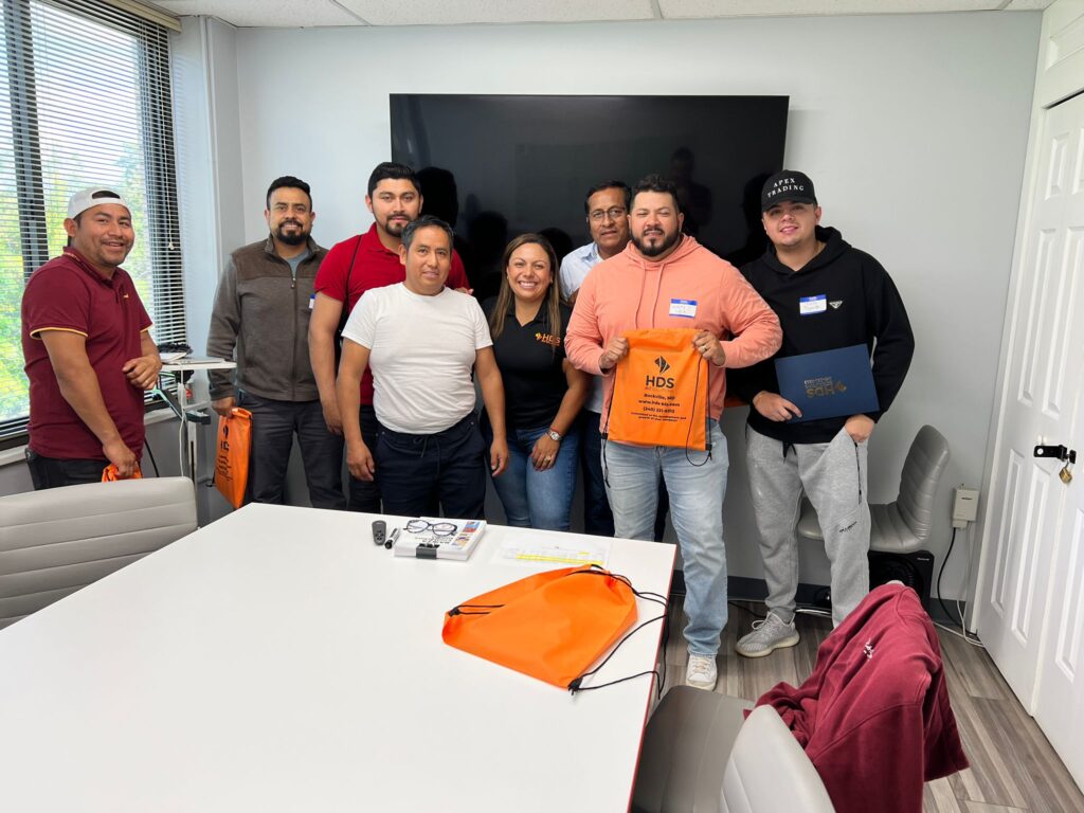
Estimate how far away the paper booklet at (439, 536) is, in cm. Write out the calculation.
Edges: (396, 537), (480, 540)
True span ≈ 22.1 cm
Span in pixels = √((480 − 396)² + (540 − 537)²) = 84 px
Focal length ≈ 750 px
Depth = focal length × true span ÷ span in pixels = 750 × 22.1 ÷ 84 = 197.3 cm
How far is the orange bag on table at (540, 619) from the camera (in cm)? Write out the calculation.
Edges: (443, 623), (636, 622)
True span ≈ 39.6 cm
Span in pixels = √((636 − 443)² + (623 − 622)²) = 193 px
Depth = focal length × true span ÷ span in pixels = 750 × 39.6 ÷ 193 = 153.9 cm
